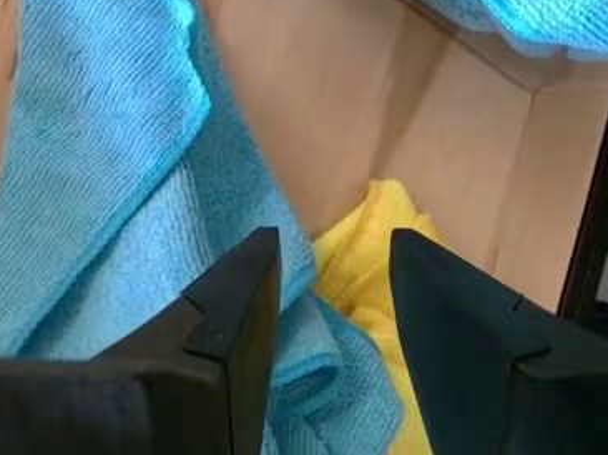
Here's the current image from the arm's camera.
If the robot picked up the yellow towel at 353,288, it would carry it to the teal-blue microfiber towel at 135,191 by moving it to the left in the frame.
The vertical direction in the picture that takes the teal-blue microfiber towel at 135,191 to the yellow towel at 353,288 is down.
